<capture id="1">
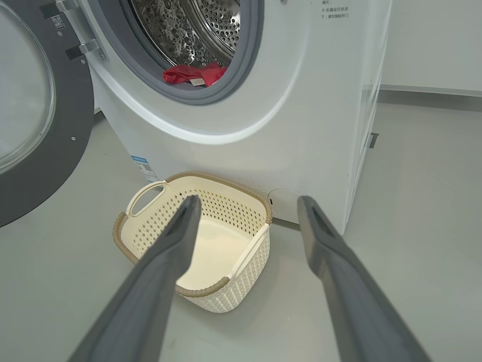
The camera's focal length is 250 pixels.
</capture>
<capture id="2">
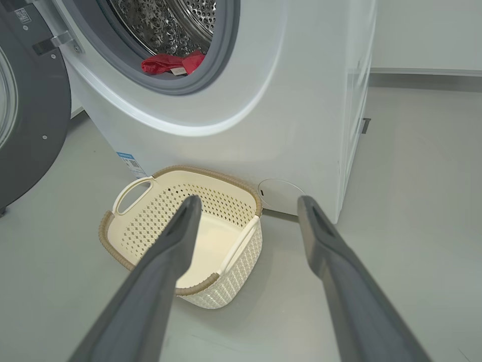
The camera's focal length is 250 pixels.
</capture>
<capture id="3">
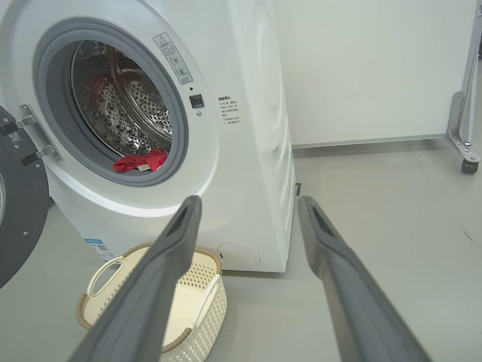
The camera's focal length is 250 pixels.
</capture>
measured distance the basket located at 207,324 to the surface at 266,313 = 0.157 metres.
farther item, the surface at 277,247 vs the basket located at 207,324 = The surface at 277,247.
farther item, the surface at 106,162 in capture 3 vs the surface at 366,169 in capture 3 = The surface at 366,169 in capture 3.
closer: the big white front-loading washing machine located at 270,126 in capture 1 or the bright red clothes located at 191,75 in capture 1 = The big white front-loading washing machine.
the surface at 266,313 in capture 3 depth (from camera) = 0.552 metres.
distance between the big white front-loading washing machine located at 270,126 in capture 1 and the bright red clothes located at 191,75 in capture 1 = 0.211 metres.
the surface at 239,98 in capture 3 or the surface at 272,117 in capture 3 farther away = The surface at 272,117 in capture 3.
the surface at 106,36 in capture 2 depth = 0.452 metres.
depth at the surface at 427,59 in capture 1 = 0.756 metres.
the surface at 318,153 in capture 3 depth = 1.153 metres.
